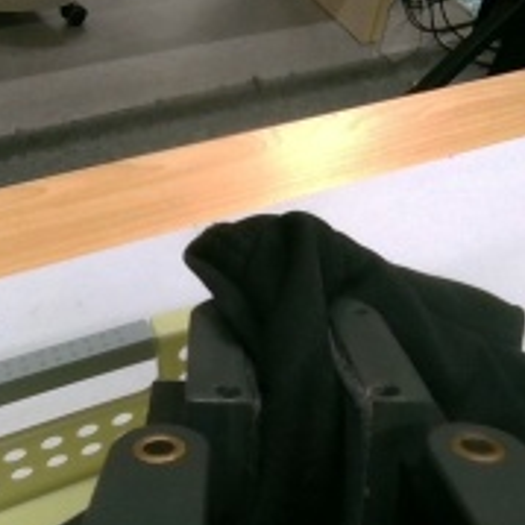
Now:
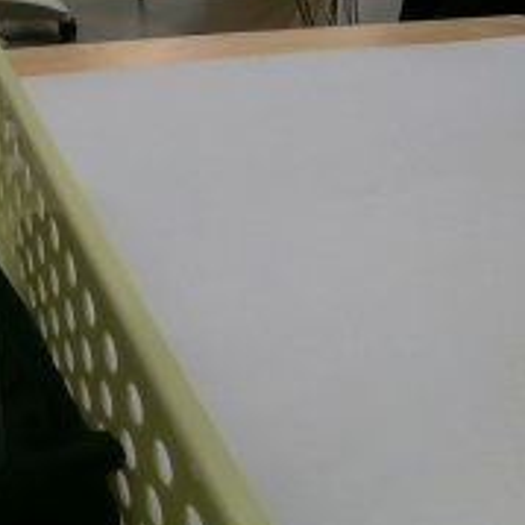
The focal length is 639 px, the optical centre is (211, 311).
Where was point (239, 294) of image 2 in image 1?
hidden
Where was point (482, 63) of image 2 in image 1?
out of view
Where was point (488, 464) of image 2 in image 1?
out of view
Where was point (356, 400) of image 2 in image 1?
out of view
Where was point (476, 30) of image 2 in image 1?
out of view
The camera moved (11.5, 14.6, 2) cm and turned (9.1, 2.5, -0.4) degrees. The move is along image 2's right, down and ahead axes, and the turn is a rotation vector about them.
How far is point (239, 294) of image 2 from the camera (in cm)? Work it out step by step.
In image 1: hidden, so can't triangulate
Depth by eye ≈ 26.5 cm
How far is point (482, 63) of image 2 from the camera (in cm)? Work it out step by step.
In image 1: out of view, so can't triangulate
Depth by eye ≈ 49.2 cm
